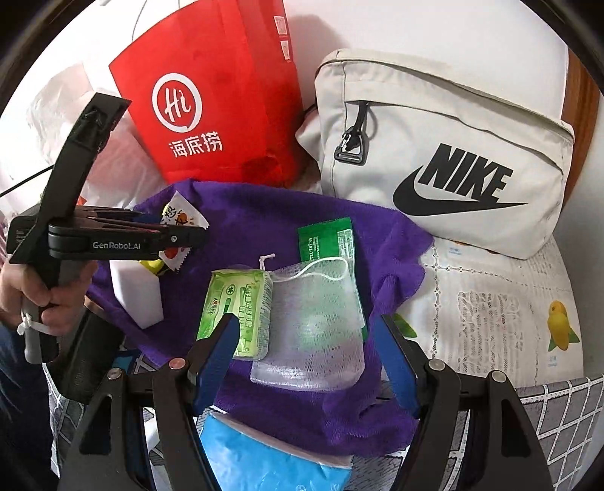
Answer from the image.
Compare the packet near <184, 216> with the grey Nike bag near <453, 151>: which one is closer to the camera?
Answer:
the grey Nike bag
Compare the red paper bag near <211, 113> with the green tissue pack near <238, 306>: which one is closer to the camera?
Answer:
the green tissue pack
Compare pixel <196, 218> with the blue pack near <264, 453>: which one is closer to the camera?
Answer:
the blue pack near <264, 453>
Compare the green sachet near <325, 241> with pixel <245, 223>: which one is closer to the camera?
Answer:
the green sachet near <325, 241>
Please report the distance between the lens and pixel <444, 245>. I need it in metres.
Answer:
0.216 metres
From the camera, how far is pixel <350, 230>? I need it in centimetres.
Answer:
22.0 centimetres
